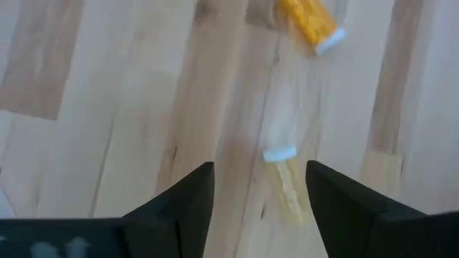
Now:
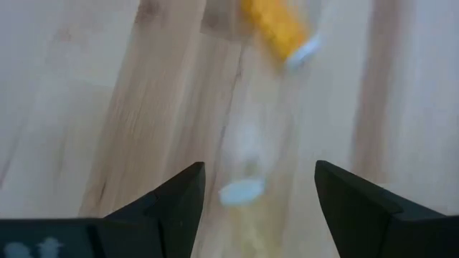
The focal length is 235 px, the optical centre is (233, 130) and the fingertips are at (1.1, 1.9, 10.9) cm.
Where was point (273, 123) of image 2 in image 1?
[305, 101]
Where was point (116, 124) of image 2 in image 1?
[181, 105]
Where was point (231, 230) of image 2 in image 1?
[271, 182]
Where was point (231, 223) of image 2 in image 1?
[271, 177]
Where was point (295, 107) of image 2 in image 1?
[323, 87]
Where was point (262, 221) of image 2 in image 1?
[295, 177]
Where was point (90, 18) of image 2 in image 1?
[157, 20]
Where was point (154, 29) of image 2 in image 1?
[208, 26]
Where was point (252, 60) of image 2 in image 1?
[287, 47]
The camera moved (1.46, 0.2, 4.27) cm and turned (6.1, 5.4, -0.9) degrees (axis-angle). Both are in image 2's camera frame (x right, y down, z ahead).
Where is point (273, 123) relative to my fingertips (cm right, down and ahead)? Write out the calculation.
Same point in image 1: (305, 101)
Lens distortion: small
With the camera's turn undone = (305, 101) rotated by (-6.1, -5.4, 0.9) degrees = (281, 127)
Disparity in x = 281 - 273 = 8 px, too small to triangulate
Depth ≈ 17.6 cm
Right of the camera = (x - centre x) * depth / focal length = (273 - 233) * 17.6 / 235 = 3.0 cm
Down from the camera = (y - centre y) * depth / focal length = (123 - 130) * 17.6 / 235 = -0.5 cm
Offset = (right, down, depth) - fingertips = (3.0, -0.5, 17.6) - (1.1, 1.9, 10.9) = (1.9, -2.4, 6.7) cm
Would closing now pinch that exact spot? no
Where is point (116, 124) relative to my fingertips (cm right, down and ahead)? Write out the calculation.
Same point in image 1: (181, 105)
Lens distortion: small
With the camera's turn undone = (181, 105) rotated by (-6.1, -5.4, 0.9) degrees = (158, 129)
Disparity in x = 158 - 116 = 42 px
Pixels from centre = 158 - 233 = -75 px
Depth = (focal length * move right - pixels from centre * move ahead) / disparity = (235 * 1.46 - (-75) * 4.27) / 42 = (343.1 - (-320.25)) / 42 = 663.35 / 42 = 15.8 cm
Right of the camera = (x - centre x) * depth / focal length = (116 - 233) * 15.8 / 235 = -7.9 cm
Down from the camera = (y - centre y) * depth / focal length = (124 - 130) * 15.8 / 235 = -0.4 cm
Offset = (right, down, depth) - fingertips = (-7.9, -0.4, 15.8) - (1.1, 1.9, 10.9) = (-9.0, -2.3, 4.9) cm
Would closing now pinch that exact spot? no
